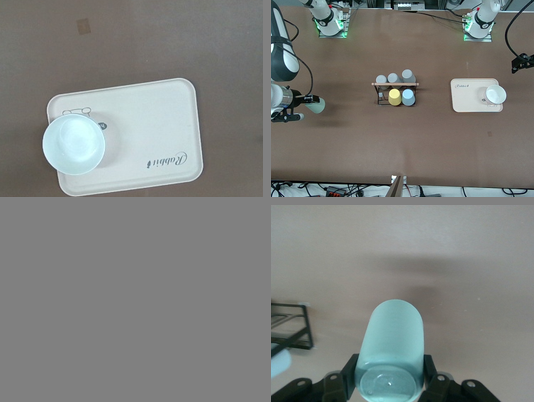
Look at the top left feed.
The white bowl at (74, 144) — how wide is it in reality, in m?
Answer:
About 0.122 m.
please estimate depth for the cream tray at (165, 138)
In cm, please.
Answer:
About 57.6 cm.
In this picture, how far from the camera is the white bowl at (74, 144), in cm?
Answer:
About 56.3 cm.
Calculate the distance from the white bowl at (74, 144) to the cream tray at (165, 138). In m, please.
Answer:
About 0.191 m.
